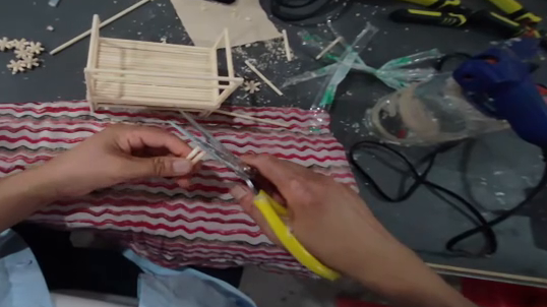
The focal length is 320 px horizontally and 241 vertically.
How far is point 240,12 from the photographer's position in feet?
1.382

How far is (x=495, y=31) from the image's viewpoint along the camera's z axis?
637 mm

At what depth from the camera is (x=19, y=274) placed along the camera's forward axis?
20.4 centimetres

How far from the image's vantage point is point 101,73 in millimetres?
277

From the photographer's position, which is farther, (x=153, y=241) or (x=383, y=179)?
(x=383, y=179)

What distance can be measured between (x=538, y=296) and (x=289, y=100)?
796mm

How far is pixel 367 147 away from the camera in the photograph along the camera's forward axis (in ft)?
1.465

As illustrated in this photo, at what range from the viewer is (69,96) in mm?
290

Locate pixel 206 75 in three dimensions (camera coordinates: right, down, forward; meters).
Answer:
(-0.068, -0.107, 0.328)

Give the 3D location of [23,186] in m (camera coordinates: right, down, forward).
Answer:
(-0.192, 0.036, 0.207)

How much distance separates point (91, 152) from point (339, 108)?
319 millimetres

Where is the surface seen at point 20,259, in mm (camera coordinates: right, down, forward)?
(-211, 124, 227)

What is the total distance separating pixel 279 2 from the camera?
455 millimetres

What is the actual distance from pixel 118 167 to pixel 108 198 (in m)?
0.072

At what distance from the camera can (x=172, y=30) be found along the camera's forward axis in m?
0.373

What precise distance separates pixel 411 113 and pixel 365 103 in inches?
2.97

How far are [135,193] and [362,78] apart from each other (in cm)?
34.7

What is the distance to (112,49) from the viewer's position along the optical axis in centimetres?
28.9

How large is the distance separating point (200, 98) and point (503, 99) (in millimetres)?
250
